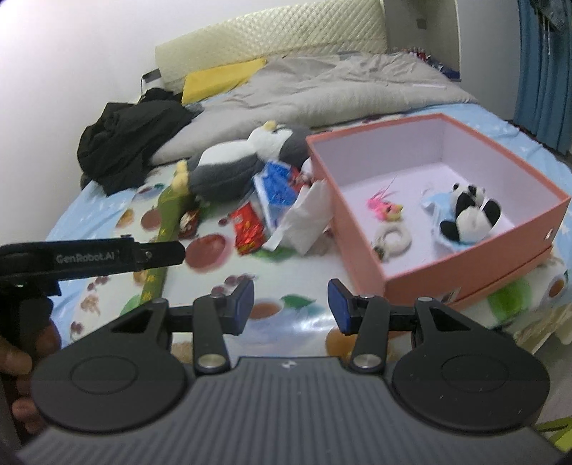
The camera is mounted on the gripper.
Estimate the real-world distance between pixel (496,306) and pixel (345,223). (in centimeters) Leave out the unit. 24
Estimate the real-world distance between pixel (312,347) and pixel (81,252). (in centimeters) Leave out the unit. 27
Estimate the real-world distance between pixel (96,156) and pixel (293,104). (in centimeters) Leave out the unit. 69
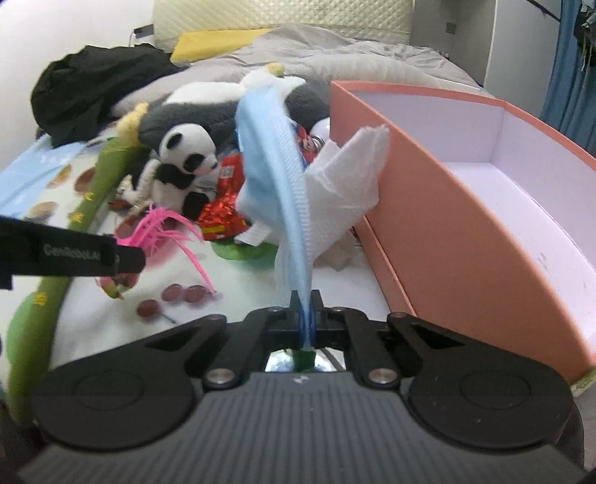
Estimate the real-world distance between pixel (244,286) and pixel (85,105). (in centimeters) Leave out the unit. 70
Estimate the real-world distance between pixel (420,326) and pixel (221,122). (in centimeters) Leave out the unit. 33
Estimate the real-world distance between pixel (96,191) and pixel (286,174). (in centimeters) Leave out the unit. 30
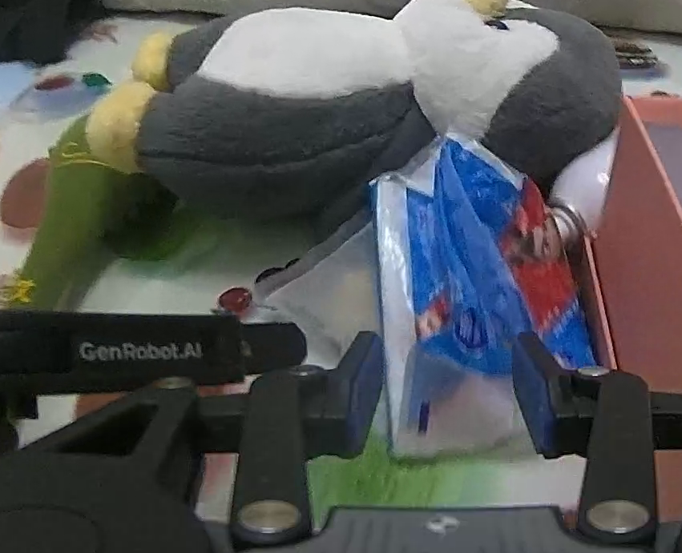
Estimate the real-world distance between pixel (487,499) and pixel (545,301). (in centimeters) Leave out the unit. 10
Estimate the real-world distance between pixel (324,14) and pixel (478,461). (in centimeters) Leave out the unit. 27
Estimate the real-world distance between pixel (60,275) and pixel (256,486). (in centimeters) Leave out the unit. 30
